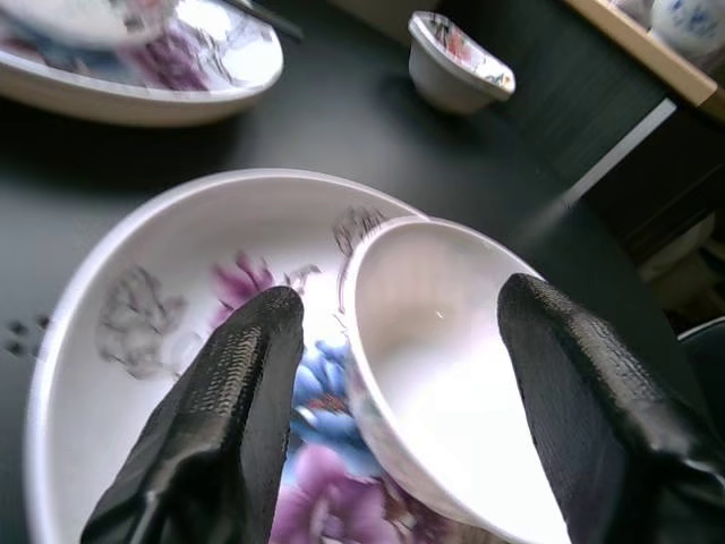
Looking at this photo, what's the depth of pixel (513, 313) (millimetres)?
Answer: About 99mm
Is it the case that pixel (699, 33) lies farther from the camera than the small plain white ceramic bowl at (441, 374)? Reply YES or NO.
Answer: YES
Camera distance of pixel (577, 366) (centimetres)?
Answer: About 6.7cm
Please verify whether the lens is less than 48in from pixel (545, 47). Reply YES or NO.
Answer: YES
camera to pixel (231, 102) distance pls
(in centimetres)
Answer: About 22.0cm
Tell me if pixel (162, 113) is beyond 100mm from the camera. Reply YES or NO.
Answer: YES
